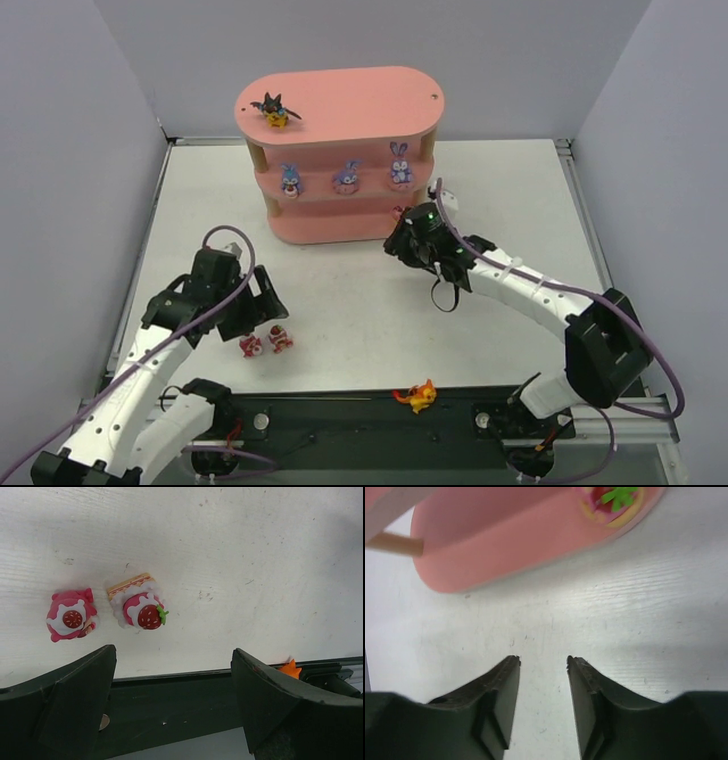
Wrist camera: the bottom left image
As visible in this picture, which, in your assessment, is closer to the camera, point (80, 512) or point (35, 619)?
point (80, 512)

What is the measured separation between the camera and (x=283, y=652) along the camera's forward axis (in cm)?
40.7

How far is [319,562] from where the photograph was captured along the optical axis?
34.0 centimetres

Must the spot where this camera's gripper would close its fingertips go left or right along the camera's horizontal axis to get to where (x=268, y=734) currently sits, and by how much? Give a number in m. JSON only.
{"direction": "right", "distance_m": 0.039}

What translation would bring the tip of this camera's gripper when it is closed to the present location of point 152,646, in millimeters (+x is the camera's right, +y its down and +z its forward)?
(-30, 8, 130)

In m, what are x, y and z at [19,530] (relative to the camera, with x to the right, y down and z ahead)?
(-0.128, -0.076, 0.175)

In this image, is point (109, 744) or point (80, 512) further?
point (109, 744)

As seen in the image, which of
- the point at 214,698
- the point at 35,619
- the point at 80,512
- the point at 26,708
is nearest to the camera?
the point at 26,708

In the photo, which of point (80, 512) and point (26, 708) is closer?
point (26, 708)

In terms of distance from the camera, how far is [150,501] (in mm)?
206

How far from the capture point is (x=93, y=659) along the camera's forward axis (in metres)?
0.11

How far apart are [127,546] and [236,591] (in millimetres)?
153

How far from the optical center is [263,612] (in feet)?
1.11

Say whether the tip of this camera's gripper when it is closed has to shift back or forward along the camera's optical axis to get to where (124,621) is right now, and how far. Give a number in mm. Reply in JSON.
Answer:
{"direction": "forward", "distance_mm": 61}

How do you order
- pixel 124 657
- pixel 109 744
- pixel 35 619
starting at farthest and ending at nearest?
1. pixel 109 744
2. pixel 124 657
3. pixel 35 619

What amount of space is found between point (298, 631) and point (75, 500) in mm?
387

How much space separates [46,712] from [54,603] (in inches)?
5.54

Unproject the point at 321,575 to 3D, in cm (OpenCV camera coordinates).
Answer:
(22.8, -8.1, 35.6)

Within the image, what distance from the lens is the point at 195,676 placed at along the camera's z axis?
339 mm

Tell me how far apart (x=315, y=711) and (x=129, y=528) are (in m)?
0.21

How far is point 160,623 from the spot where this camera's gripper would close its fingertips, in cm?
4.5

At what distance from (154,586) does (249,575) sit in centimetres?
14.5

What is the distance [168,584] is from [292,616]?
239 millimetres

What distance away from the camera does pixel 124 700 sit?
300 millimetres

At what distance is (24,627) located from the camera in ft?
0.68

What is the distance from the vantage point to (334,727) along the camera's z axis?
0.05 meters

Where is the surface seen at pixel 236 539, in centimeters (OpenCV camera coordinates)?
(6.7, -10.2, 26.2)
